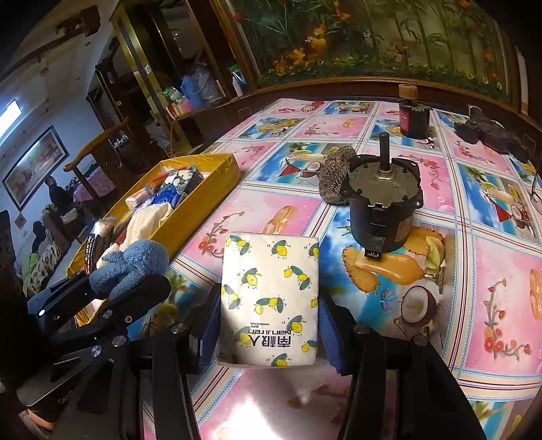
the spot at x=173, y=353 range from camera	6 centimeters
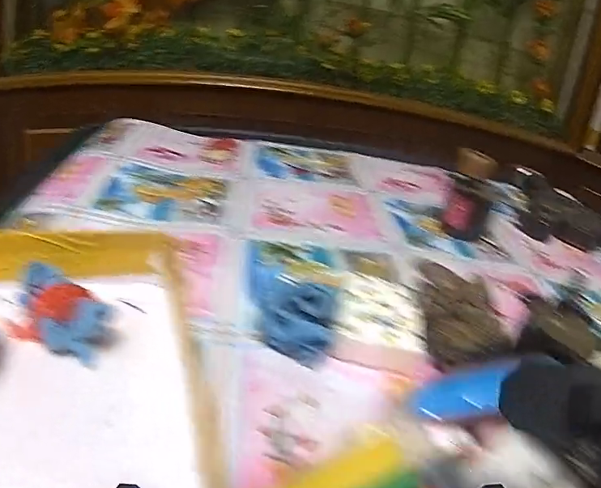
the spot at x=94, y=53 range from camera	127 centimeters
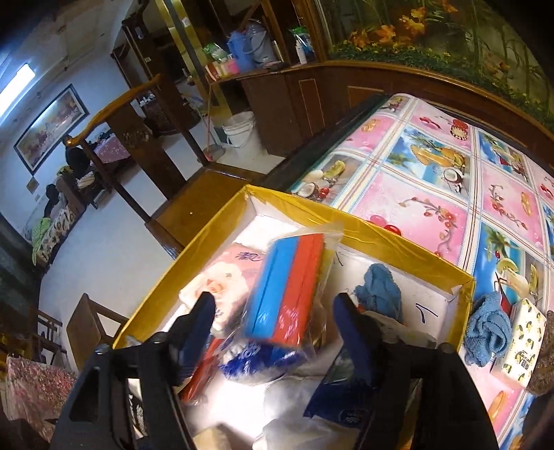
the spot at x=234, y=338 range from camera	14 centimeters
